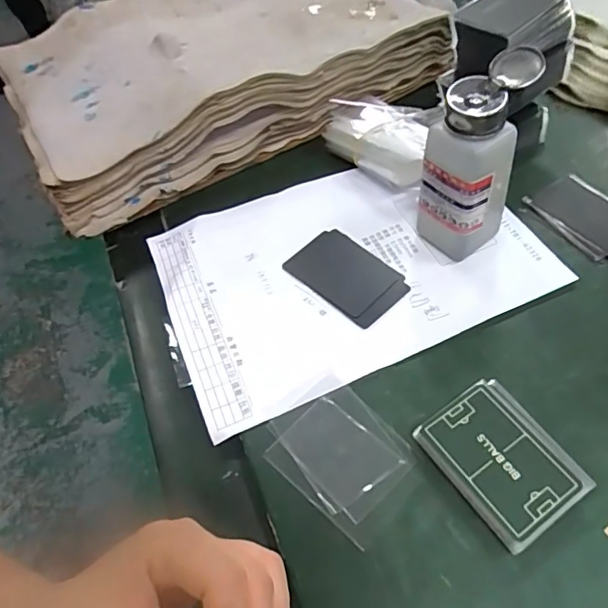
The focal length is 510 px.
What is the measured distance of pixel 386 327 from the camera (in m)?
0.376

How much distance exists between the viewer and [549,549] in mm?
271

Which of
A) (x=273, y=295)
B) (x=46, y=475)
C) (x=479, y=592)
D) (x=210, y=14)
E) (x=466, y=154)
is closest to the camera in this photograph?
(x=479, y=592)

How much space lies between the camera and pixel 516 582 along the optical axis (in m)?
0.264

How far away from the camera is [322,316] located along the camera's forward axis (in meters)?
0.392

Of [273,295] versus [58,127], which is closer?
[273,295]

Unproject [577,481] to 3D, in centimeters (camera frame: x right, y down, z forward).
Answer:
(15.7, 10.2, 27.5)

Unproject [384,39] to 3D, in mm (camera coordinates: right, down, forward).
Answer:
(80, -257, 498)

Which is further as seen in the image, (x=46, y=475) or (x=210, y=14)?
(x=46, y=475)

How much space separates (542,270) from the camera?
1.268ft

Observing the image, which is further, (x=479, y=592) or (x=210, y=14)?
(x=210, y=14)

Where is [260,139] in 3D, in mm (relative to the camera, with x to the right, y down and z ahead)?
(-40, -159, 504)

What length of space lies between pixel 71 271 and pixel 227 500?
4.558 ft

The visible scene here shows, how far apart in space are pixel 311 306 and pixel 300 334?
0.028m

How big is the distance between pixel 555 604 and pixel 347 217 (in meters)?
0.322

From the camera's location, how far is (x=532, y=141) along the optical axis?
1.568 ft

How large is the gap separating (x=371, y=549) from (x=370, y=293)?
0.608 ft

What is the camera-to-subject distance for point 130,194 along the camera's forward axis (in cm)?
46.9

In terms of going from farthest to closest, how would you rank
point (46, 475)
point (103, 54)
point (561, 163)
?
point (46, 475), point (103, 54), point (561, 163)

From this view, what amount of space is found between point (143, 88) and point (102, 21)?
5.58 inches

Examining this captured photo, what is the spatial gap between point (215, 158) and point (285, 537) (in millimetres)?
343

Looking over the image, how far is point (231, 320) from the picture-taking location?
395mm

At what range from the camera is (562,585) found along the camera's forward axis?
0.851 ft
